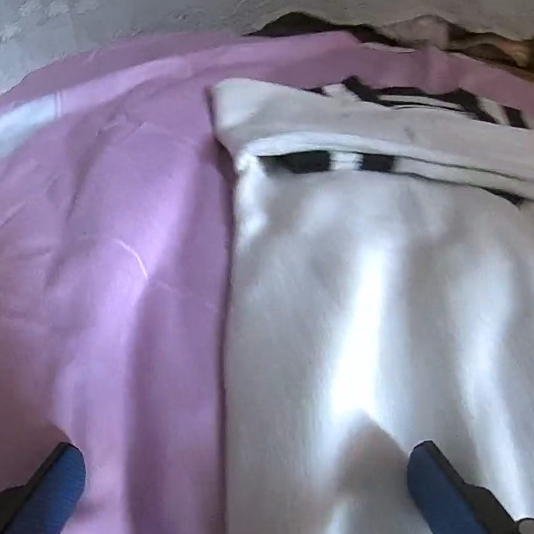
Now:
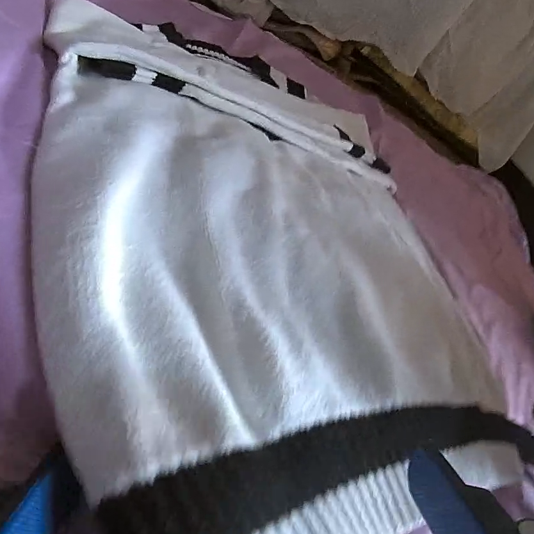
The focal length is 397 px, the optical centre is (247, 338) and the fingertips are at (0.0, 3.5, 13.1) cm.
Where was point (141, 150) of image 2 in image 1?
[365, 288]
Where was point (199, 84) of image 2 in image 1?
[414, 155]
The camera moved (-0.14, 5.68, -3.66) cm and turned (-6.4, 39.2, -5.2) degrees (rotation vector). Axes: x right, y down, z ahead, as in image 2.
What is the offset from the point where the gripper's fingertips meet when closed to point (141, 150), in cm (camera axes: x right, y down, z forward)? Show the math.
Same point in image 1: (365, 288)
Lens distortion: too large to triangulate
Depth ≈ 17.2 cm
Right of the camera ≈ -5.1 cm
Down from the camera ≈ -9.2 cm
From the fingertips = (right, down, depth) − fingertips = (-5.1, -9.2, 17.2) − (0.0, 3.5, 13.1) = (-5.1, -12.7, 4.1) cm
Would closing now pinch that exact spot? no
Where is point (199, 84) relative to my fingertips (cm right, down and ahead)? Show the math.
Same point in image 1: (414, 155)
Lens distortion: too large to triangulate
Depth ≈ 25.0 cm
Right of the camera ≈ -3.6 cm
Down from the camera ≈ -19.0 cm
From the fingertips = (right, down, depth) − fingertips = (-3.6, -19.0, 25.0) − (0.0, 3.5, 13.1) = (-3.6, -22.5, 11.9) cm
Would closing now pinch that exact spot? no
